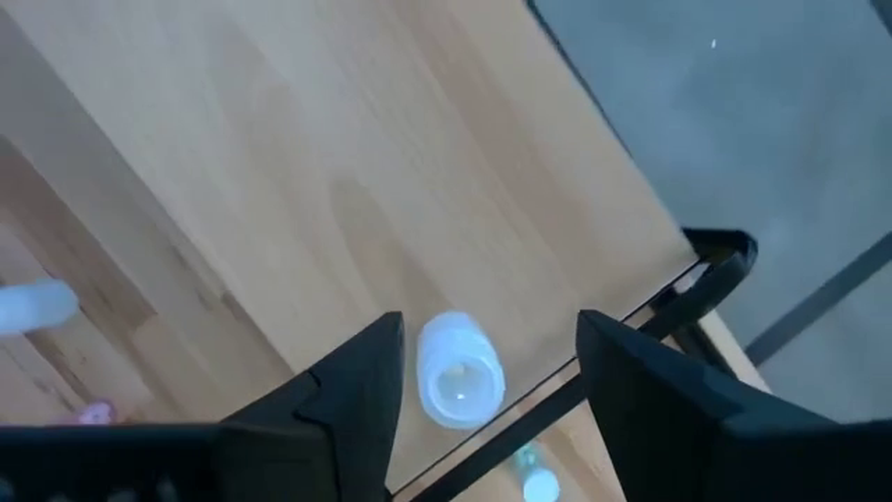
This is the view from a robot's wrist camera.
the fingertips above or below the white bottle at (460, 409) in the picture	Above
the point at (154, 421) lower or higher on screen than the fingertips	Lower
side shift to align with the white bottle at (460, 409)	Left: 0.9 cm
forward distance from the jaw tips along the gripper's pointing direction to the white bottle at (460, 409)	4.1 cm
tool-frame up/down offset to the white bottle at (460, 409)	Down: 5.8 cm
